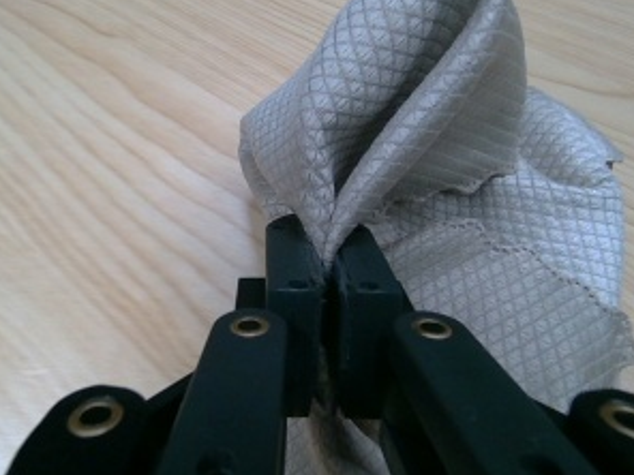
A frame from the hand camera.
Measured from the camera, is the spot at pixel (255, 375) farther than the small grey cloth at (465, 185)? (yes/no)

no

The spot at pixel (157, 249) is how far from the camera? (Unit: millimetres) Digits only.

141

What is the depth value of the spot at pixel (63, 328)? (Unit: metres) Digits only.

0.127

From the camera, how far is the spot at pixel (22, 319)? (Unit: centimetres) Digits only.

12.8

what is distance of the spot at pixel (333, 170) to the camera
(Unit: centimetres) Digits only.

10.0

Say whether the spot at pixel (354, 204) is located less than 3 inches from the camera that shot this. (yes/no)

no

